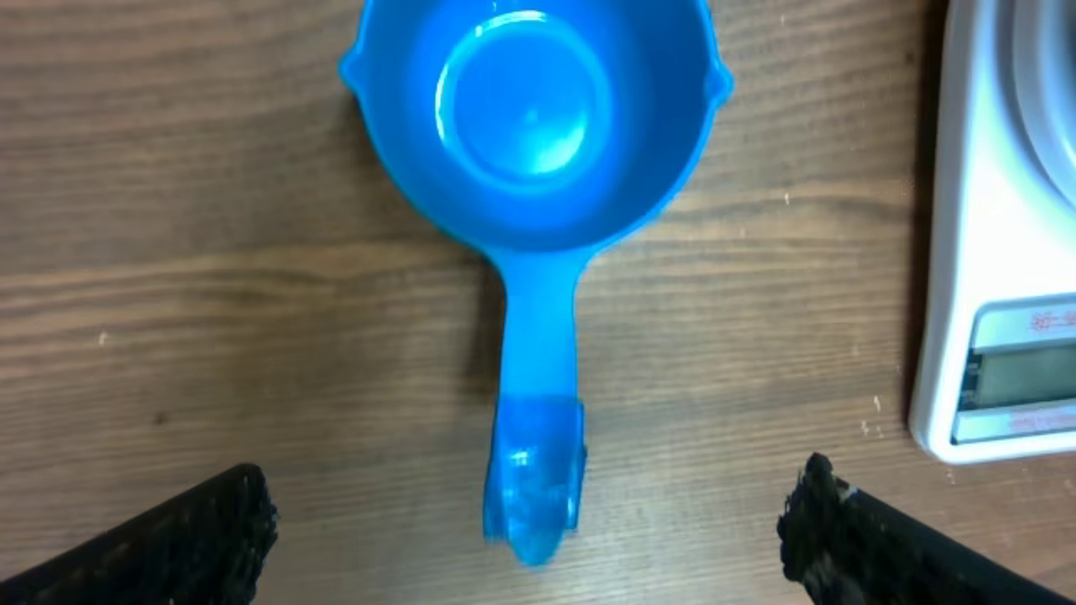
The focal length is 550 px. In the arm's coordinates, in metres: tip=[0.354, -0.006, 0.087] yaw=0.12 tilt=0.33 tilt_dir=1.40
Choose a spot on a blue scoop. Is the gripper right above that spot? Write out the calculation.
Blue scoop: at (540, 101)
Going straight down, the gripper lands at: (518, 407)
Error right in the image ≈ 0.008 m
Error up in the image ≈ 0.087 m
Image right, in the arm's axes = (cos(yaw), sin(yaw)) = (cos(0.12), sin(0.12)) = (0.993, 0.120)
Image up, in the arm's axes = (-sin(yaw), cos(yaw)) = (-0.120, 0.993)
Move = error right × image right + error up × image up = 0.008 × (0.993, 0.120) + 0.087 × (-0.120, 0.993) = (-0.002, 0.087) m
New position = tip + move = (0.354, -0.006) + (-0.002, 0.087) = (0.352, 0.081) m
Length of the move = √((-0.002)² + 0.087²) = 0.087 m
Lined up (within 0.02 m)? 0.087 ≥ 0.02, so no
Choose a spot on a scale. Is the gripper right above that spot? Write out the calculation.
Scale: at (996, 385)
Going straight down, the gripper lands at: (518, 407)
Error right in the image ≈ 0.171 m
Error up in the image ≈ -0.005 m (measured in the arm's xy plane; from this camera angle, the point appears above the landing spot)
Image right, in the arm's axes = (cos(yaw), sin(yaw)) = (cos(0.12), sin(0.12)) = (0.993, 0.120)
Image up, in the arm's axes = (-sin(yaw), cos(yaw)) = (-0.120, 0.993)
Move = error right × image right + error up × image up = 0.171 × (0.993, 0.120) + (-0.005) × (-0.120, 0.993) = (0.170, 0.016) m
New position = tip + move = (0.354, -0.006) + (0.170, 0.016) = (0.524, 0.010) m
Length of the move = √(0.170² + 0.016²) = 0.171 m
Lined up (within 0.02 m)? 0.171 ≥ 0.02, so no
